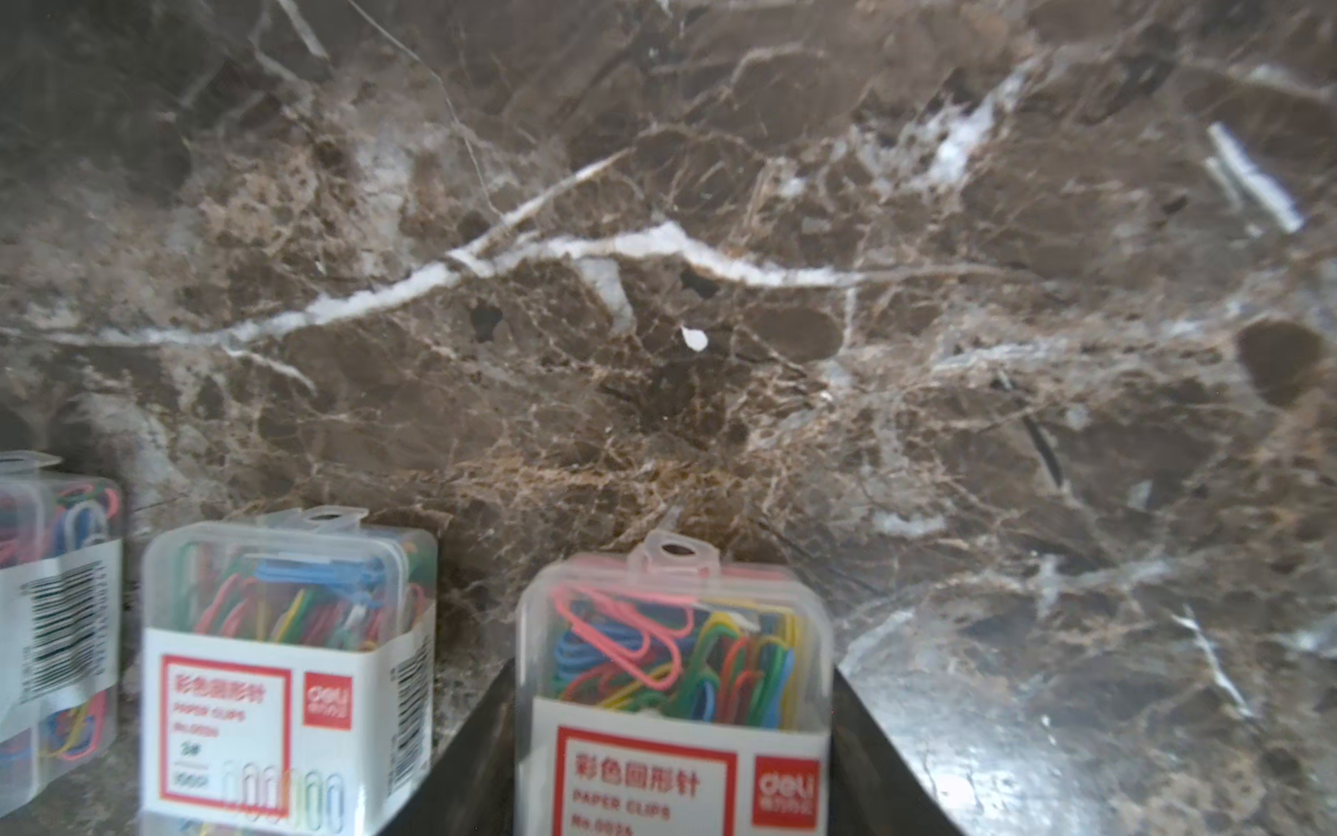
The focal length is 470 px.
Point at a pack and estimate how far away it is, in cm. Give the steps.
Position in the image: (675, 663)
Opposite edges: (516, 682), (831, 685)
Apparent size = √((831 − 516)² + (685 − 682)²) = 315 px
Physical size ≈ 5.2 cm
Distance from the camera = focal length × physical size ÷ apparent size = 470 × 5.2 ÷ 315 = 7.8 cm
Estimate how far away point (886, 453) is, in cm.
10.4
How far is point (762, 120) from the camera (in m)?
0.10
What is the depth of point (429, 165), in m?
0.11
